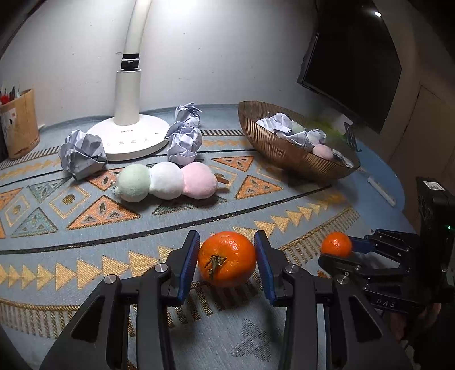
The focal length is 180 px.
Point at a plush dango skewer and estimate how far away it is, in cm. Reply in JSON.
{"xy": [167, 181], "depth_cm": 17.3}
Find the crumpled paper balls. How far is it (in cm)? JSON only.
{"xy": [82, 154], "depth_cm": 15.2}
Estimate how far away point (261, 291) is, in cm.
13.3
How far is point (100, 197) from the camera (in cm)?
16.2
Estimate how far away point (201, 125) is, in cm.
35.9
